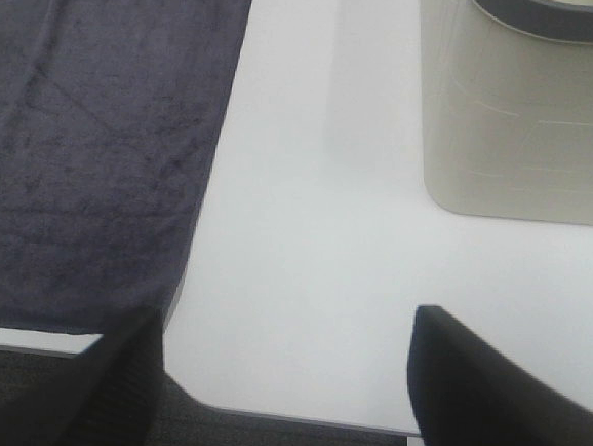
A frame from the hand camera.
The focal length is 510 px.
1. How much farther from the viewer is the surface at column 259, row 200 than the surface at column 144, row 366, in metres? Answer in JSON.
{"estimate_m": 0.318}
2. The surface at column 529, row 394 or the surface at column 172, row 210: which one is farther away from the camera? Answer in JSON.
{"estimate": "surface at column 172, row 210"}
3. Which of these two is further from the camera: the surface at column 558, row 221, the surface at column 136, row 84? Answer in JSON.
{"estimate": "surface at column 136, row 84"}
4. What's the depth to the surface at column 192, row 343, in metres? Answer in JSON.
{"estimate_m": 0.363}
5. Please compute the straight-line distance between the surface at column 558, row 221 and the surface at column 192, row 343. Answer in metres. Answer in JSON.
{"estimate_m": 0.291}
